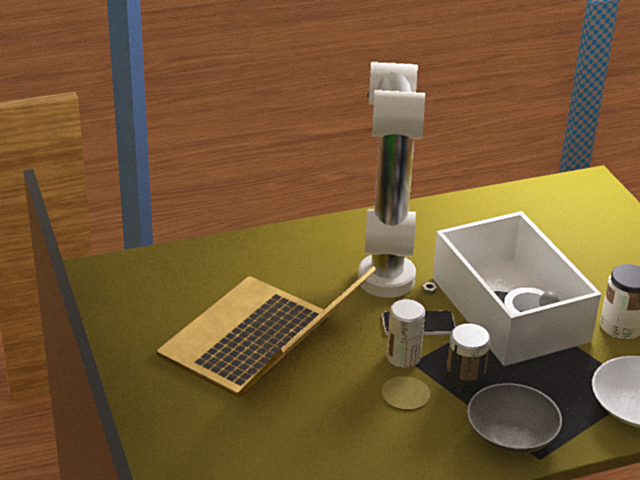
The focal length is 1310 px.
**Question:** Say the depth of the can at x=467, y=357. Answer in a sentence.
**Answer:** Seen from the camera, the can at x=467, y=357 lies at a depth of 2.41 metres.

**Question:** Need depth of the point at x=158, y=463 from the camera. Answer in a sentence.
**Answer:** The camera depth at the point at x=158, y=463 is 2.28 metres.

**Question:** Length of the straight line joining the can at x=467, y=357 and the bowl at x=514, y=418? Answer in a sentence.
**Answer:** The vector from the can at x=467, y=357 to the bowl at x=514, y=418 has a length of 0.14 metres.

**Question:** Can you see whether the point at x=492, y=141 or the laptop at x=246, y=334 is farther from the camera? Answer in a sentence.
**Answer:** Of the pair the point at x=492, y=141 and the laptop at x=246, y=334, the one farther out is the point at x=492, y=141.

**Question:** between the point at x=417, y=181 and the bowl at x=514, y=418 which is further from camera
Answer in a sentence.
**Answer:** In this photo, of the point at x=417, y=181 and the bowl at x=514, y=418, the more distant one is the point at x=417, y=181.

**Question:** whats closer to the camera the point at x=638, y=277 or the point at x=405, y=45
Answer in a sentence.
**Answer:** Between the point at x=638, y=277 and the point at x=405, y=45, the one more in the foreground is the point at x=638, y=277.

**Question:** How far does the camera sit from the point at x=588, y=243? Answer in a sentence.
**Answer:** From the viewpoint of this photo, the point at x=588, y=243 is 2.86 metres away.

